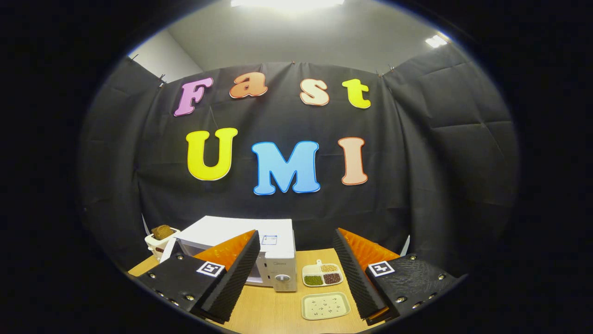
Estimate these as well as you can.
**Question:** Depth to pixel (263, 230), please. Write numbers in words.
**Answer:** Four hundred seventy-one millimetres.

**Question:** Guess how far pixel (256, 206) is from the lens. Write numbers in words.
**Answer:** Seven hundred twenty-four millimetres.

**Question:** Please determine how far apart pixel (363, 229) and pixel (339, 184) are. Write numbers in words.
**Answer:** Three hundred sixty-one millimetres.

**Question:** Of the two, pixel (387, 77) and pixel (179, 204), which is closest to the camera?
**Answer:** Pixel (179, 204).

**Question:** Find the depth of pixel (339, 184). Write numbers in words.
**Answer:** Seven hundred seventy-four millimetres.

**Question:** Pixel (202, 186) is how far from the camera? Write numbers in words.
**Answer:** Six hundred eighty-five millimetres.

